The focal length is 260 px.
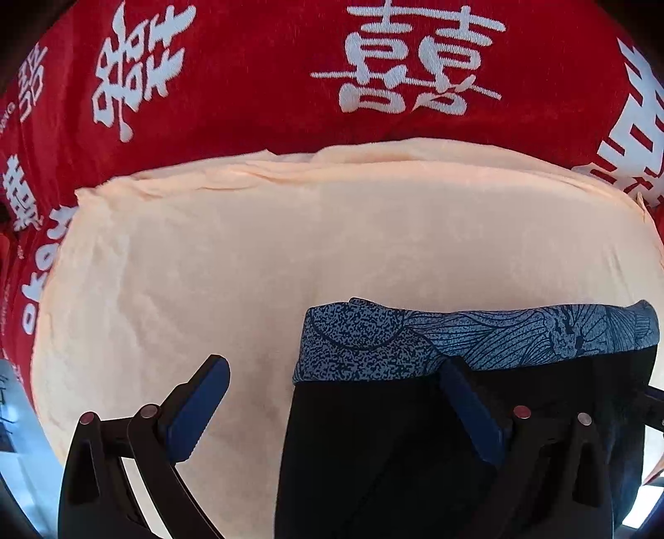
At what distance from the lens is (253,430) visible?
0.490 feet

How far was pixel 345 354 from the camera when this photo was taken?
4.00 inches

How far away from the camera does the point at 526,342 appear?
0.283 ft

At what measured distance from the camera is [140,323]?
0.182 meters

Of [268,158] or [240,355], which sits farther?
[268,158]

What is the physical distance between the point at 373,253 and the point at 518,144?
23.2cm

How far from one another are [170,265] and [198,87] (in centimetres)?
19.5

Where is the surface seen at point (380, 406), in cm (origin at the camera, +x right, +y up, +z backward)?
(1.8, -4.8, -8.9)

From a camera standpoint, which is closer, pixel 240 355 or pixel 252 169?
pixel 240 355

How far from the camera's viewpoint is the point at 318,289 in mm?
189

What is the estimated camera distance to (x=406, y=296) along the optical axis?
0.586ft

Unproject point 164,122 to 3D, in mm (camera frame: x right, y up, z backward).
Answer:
(-204, 194, -213)

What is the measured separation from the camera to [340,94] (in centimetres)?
19.9

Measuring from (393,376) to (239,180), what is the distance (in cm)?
23.9

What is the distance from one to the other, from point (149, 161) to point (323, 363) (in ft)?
1.176

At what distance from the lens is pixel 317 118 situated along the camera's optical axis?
22.4 cm

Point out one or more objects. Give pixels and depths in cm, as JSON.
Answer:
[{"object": "pants", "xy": [415, 435], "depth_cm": 8.2}]
